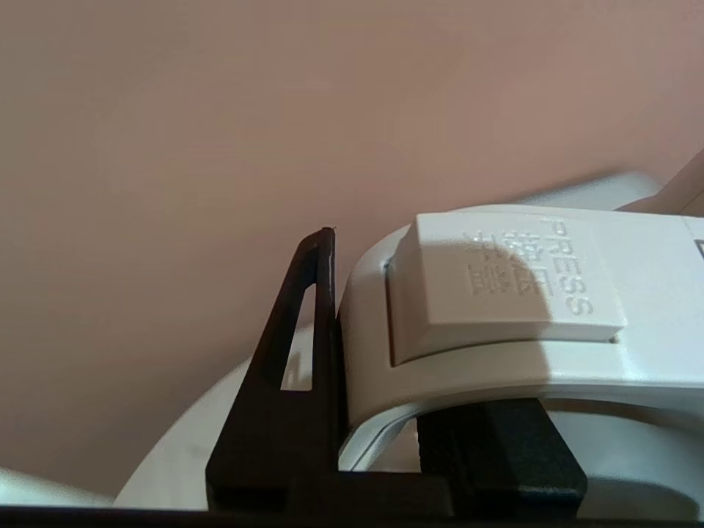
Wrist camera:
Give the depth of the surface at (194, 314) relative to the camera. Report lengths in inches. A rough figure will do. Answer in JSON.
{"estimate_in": 17}
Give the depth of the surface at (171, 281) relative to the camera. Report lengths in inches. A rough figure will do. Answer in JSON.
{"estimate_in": 15}
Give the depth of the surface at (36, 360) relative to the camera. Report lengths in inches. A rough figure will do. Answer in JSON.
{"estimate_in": 16}
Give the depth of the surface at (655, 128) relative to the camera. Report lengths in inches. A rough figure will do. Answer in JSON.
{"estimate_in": 16}
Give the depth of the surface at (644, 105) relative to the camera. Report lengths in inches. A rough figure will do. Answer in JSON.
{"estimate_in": 15}
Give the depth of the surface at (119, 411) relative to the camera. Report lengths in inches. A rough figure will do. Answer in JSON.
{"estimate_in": 20}
